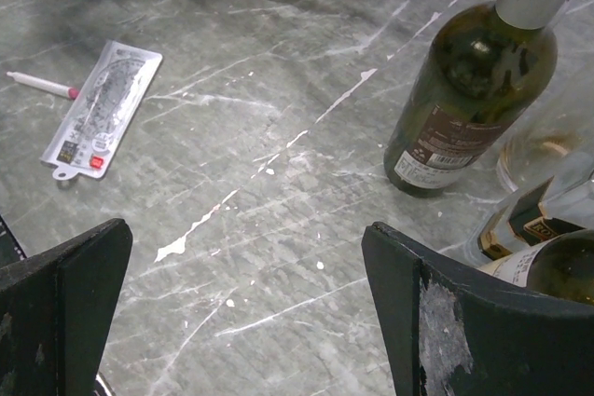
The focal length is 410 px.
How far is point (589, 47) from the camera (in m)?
0.456
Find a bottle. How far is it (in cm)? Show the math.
Location: (489, 66)
Endpoints: (445, 23), (530, 104)
Size in the image = sqrt((530 - 445)^2 + (104 - 23)^2) = 117 px
True size: about 7.2 cm
Distance = focal length * true size / size in the image = 410 * 7.2 / 117 = 25.2 cm
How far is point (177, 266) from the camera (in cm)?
41.1
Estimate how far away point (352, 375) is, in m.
0.360
